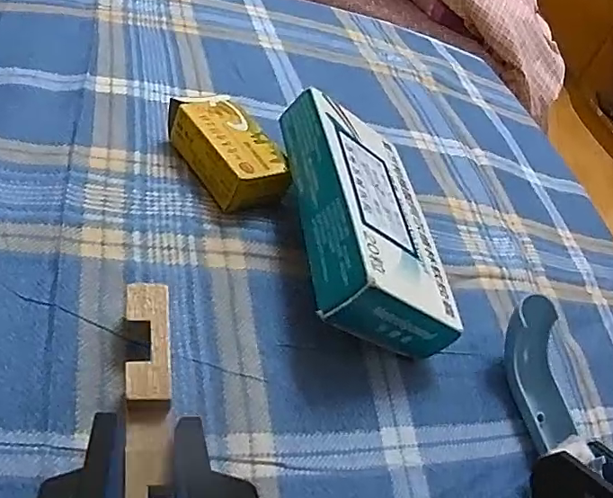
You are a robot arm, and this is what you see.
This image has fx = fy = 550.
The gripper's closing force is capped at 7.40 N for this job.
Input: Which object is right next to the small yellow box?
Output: The teal and white carton is right next to the small yellow box.
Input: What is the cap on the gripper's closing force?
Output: 7.40 N
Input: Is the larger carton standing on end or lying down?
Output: The larger carton is lying down.
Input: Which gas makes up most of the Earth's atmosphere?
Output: Nitrogen makes up most of the Earth's atmosphere.
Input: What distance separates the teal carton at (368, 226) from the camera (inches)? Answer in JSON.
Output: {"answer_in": 6.2}
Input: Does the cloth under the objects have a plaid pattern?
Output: Yes, the cloth has a plaid pattern.
